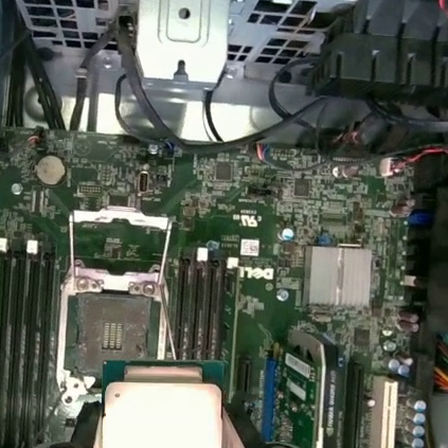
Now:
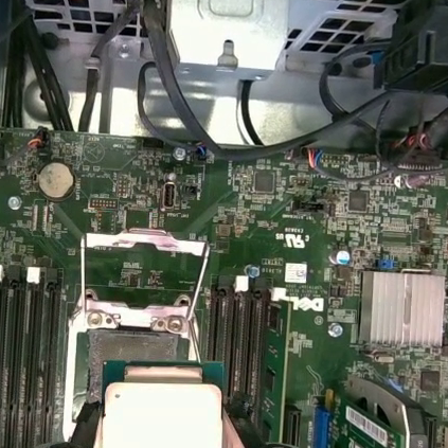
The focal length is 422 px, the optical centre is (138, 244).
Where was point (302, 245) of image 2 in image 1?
[255, 224]
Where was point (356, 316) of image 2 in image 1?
[300, 283]
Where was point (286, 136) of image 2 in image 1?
[243, 133]
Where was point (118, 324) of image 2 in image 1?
[101, 288]
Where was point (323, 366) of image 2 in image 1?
[272, 325]
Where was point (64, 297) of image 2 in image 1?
[57, 266]
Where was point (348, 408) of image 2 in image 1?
[287, 354]
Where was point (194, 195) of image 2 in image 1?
[165, 182]
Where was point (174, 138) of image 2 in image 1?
[147, 135]
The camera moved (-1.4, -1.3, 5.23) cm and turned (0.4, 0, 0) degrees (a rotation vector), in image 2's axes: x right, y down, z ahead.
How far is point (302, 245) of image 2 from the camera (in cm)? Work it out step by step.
Same point in image 1: (255, 224)
Lens distortion: small
With the camera's turn undone = (255, 224) rotated by (-0.4, 0, 0) degrees = (255, 227)
Parallax in x = 255 − 302 = -47 px
Pixels from centre = 255 − 138 = 117 px
Depth = (focal length × move right − pixels from centre × move ahead) ÷ parallax = (422 × (-1.4) − 117 × 5.23) ÷ (-47) = (-590.8 − 611.91) ÷ (-47) = -1202.71 ÷ (-47) = 25.6 cm
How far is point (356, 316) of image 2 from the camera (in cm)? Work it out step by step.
Same point in image 1: (300, 283)
Lens distortion: small
With the camera's turn undone = (300, 283) rotated by (-0.4, 0, 0) degrees = (300, 286)
Parallax in x = 300 − 356 = -56 px
Pixels from centre = 300 − 138 = 162 px
Depth = (focal length × move right − pixels from centre × move ahead) ÷ parallax = (422 × (-1.4) − 162 × 5.23) ÷ (-56) = (-590.8 − 847.26) ÷ (-56) = -1438.06 ÷ (-56) = 25.7 cm
